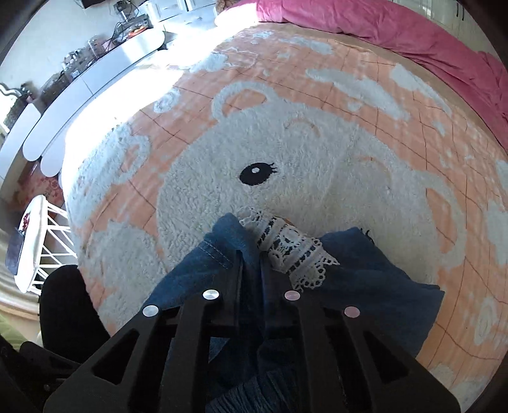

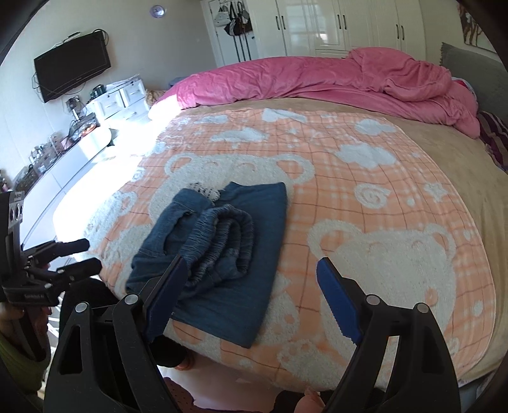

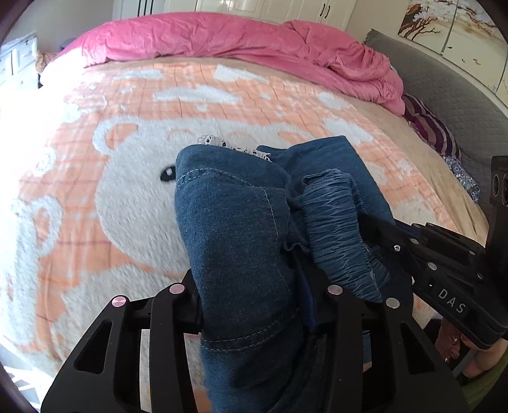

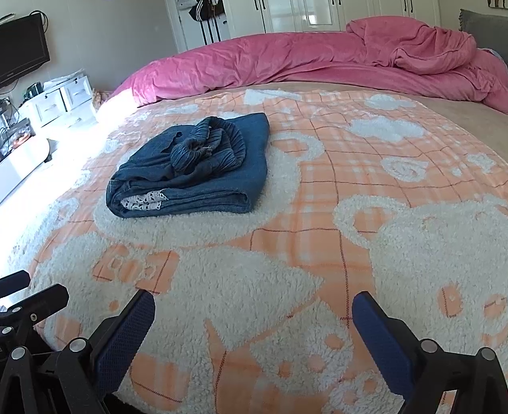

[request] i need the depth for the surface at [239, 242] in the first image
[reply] About 106 mm.
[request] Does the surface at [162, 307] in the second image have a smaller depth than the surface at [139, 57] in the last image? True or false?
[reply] True.
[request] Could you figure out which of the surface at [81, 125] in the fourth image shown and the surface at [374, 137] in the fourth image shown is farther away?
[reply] The surface at [81, 125] in the fourth image shown.
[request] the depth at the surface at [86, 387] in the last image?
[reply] About 40 mm.
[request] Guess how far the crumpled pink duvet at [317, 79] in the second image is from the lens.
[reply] About 664 mm.
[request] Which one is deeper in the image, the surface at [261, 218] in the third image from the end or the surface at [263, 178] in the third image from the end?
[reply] The surface at [263, 178] in the third image from the end.
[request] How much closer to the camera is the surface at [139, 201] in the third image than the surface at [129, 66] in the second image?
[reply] 1197 mm.
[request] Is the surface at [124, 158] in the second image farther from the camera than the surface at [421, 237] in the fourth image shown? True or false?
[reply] True.
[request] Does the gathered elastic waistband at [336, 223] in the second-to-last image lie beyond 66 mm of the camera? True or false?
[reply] True.
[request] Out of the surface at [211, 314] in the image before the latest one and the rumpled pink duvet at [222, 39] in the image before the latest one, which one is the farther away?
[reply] The rumpled pink duvet at [222, 39] in the image before the latest one.
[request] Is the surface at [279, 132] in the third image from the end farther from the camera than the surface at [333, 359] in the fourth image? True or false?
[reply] True.
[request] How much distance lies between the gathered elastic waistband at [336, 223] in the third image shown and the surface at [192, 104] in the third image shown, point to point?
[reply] About 326 mm.
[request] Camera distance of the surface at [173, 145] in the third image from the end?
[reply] About 566 mm.
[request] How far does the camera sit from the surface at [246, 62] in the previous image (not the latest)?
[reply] About 612 mm.
